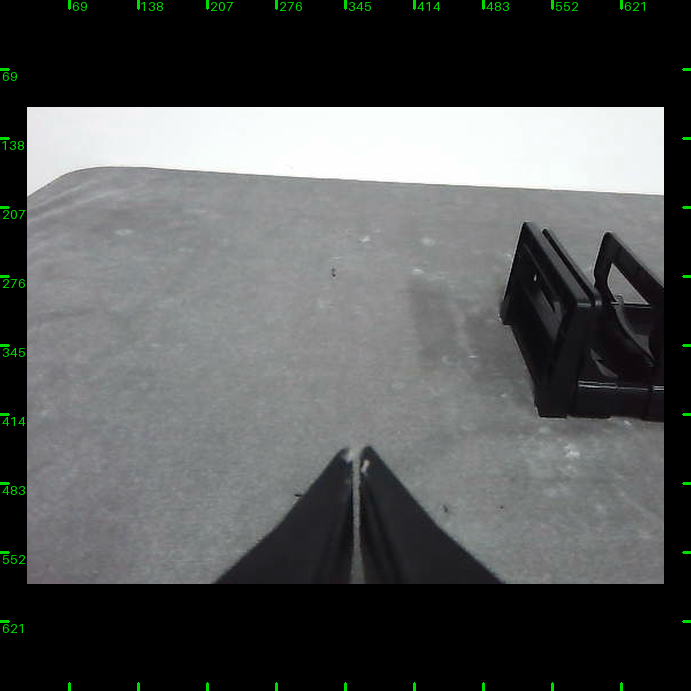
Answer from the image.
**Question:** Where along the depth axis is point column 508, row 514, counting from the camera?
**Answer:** 25.3 cm.

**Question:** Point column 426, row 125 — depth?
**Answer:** 66.0 cm.

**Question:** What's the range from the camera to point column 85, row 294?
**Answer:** 41.3 cm.

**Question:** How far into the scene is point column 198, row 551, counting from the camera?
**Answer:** 23.1 cm.

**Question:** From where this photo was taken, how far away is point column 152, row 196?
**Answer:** 60.9 cm.

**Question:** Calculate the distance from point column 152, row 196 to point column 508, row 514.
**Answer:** 53.1 cm.

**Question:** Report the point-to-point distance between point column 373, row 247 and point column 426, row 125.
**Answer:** 24.5 cm.

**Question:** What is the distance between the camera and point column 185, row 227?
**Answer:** 53.6 cm.

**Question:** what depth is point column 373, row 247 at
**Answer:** 51.4 cm.

